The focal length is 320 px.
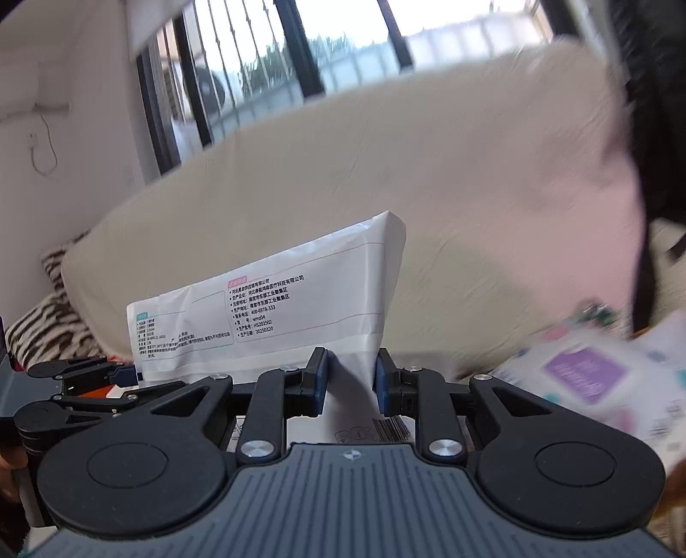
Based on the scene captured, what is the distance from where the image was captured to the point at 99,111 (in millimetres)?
1045

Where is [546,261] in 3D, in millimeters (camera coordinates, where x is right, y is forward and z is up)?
(234, 311, 23)

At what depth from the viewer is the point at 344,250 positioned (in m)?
0.13

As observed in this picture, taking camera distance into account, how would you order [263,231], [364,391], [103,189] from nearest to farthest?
[364,391]
[263,231]
[103,189]

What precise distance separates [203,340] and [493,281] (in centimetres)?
30.9

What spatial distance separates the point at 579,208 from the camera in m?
0.28

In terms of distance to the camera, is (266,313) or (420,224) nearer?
(266,313)

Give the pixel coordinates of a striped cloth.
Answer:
(47, 327)

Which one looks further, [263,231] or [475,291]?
[263,231]

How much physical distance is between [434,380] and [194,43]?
1810 millimetres

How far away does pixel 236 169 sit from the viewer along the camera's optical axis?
44.8 cm

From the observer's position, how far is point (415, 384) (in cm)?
9.4

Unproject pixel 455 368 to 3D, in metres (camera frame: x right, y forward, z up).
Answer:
(0.142, 0.371, -0.109)

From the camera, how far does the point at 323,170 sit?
0.39 m

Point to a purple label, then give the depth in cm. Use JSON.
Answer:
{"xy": [587, 373], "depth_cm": 24.9}

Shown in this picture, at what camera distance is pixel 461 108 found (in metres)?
0.31

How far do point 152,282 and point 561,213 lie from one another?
2.264 feet

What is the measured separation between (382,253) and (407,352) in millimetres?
291

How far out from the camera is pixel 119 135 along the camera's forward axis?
1.16 metres
